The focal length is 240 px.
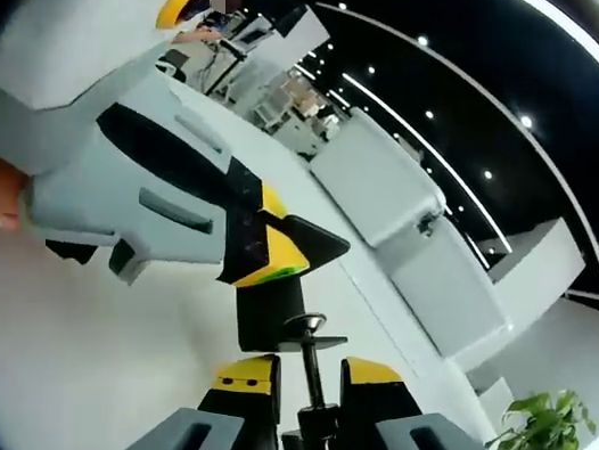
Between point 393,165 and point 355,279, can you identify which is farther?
point 393,165

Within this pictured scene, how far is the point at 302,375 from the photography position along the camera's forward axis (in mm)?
164

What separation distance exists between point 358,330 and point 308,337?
225 millimetres

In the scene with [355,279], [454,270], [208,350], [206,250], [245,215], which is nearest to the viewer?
[206,250]

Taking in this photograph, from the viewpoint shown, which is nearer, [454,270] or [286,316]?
[286,316]

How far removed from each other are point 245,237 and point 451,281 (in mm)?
659

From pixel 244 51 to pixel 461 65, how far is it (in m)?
2.53

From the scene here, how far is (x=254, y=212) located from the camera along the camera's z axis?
0.341 ft

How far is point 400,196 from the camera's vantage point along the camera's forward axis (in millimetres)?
649

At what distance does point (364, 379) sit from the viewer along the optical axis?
72mm

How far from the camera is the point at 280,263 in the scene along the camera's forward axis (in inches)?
3.79

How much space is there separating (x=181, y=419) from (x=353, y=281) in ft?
1.27

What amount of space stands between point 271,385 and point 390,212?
0.66 meters

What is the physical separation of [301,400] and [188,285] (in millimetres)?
117

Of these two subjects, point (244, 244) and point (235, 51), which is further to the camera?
point (235, 51)

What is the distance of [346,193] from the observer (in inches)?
29.49

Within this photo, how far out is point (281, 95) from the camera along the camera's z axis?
297.1cm

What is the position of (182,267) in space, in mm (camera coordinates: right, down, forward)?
(-83, 29, 155)

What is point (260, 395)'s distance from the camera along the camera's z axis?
0.06 meters

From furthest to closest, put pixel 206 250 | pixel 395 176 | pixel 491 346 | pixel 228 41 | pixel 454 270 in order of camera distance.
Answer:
pixel 491 346
pixel 228 41
pixel 395 176
pixel 454 270
pixel 206 250

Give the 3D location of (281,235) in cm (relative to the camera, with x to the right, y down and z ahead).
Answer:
(-0.8, 0.5, 10.7)

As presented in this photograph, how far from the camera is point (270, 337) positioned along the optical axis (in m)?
0.10

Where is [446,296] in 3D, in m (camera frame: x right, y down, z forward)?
(0.411, 0.196, 0.558)
